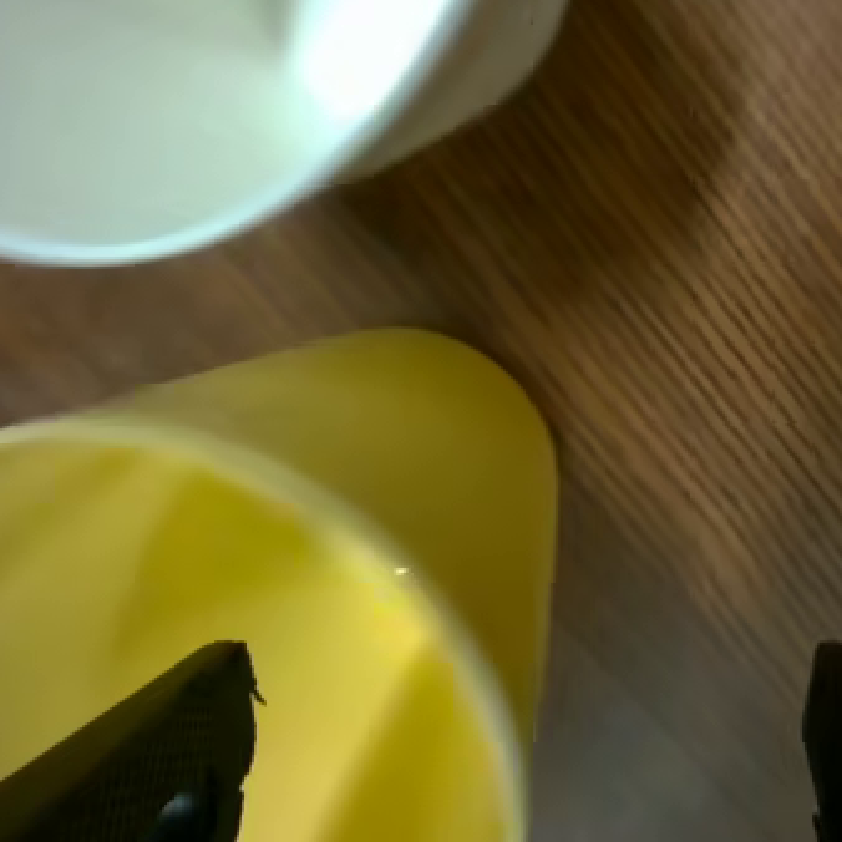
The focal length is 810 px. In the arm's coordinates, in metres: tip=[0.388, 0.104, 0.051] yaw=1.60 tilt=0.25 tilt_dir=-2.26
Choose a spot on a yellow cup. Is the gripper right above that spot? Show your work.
Yellow cup: at (235, 596)
Where the gripper would land: (526, 682)
Error right in the image ≈ -0.060 m
Error up in the image ≈ -0.016 m (measured in the arm's xy plane; from this camera angle, the point appears above the landing spot)
Image right, in the arm's axes = (cos(yaw), sin(yaw)) = (cos(1.60), sin(1.60)) = (-0.029, 1.000)
Image up, in the arm's axes = (-sin(yaw), cos(yaw)) = (-1.000, -0.029)
Move = error right × image right + error up × image up = -0.060 × (-0.029, 1.000) + (-0.016) × (-1.000, -0.029) = (0.018, -0.060) m
New position = tip + move = (0.388, 0.104) + (0.018, -0.060) = (0.406, 0.044) m
Length of the move = √(0.018² + (-0.060)²) = 0.063 m
Lined up (within 0.02 m)? 0.063 ≥ 0.02, so no
